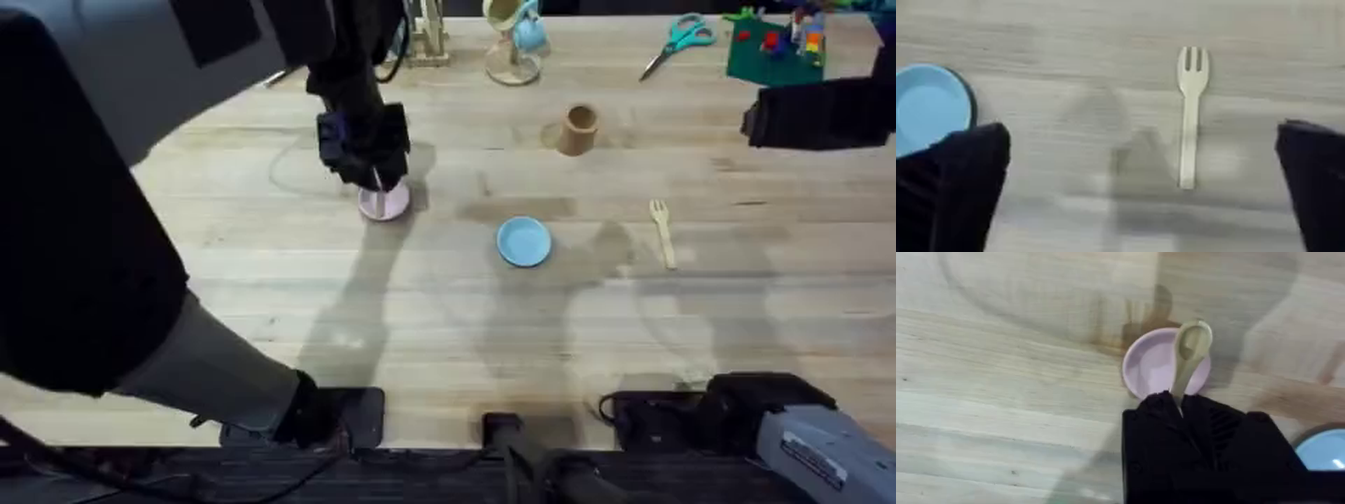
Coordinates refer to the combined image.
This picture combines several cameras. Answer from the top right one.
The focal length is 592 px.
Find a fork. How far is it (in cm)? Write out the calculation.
Position in the image: (1190, 118)
Endpoints: (1193, 47), (1193, 188)
Apparent size = 188 - 47 = 141 px
True size: about 11.2 cm
Depth = focal length * true size / apparent size = 592 * 11.2 / 141 = 47.0 cm
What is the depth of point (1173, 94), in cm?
47.5
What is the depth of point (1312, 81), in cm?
47.2
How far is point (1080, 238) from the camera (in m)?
0.468
